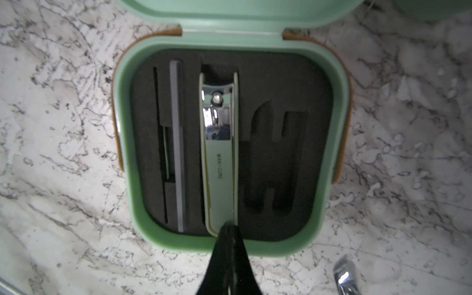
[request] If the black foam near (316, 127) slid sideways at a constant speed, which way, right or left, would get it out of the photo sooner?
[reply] Right.
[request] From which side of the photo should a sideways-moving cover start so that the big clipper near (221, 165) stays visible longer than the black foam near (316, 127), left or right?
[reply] Right.
